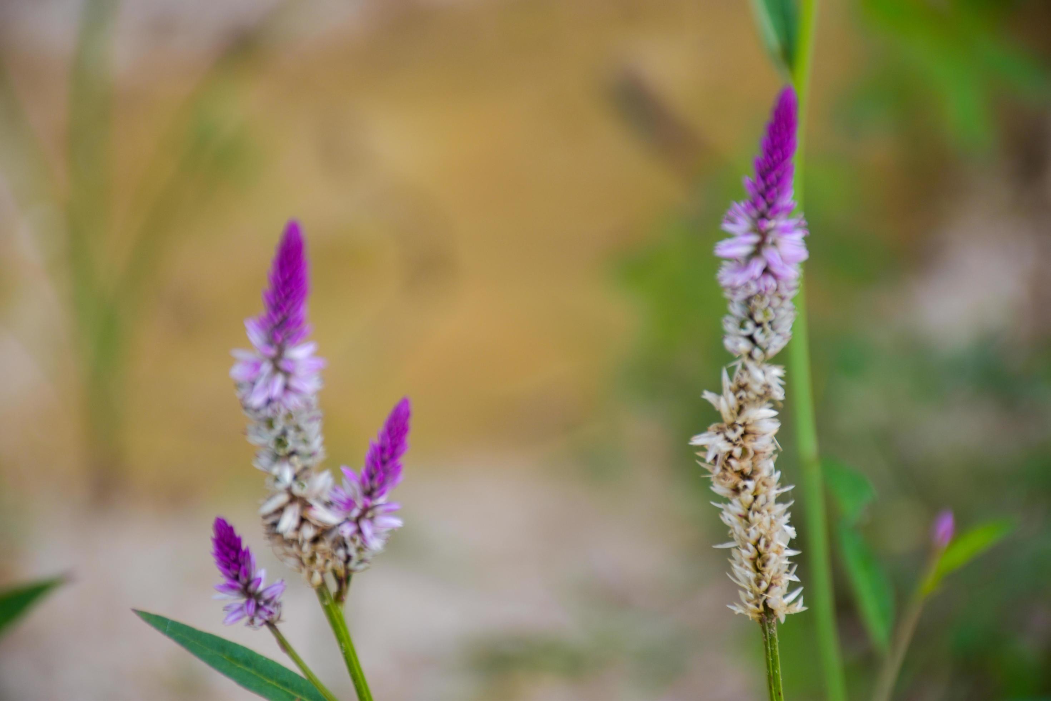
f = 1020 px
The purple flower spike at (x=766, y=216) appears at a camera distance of 6 in.
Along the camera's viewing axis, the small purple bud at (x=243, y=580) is 7 in out.
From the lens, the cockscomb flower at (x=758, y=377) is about 6 in away.
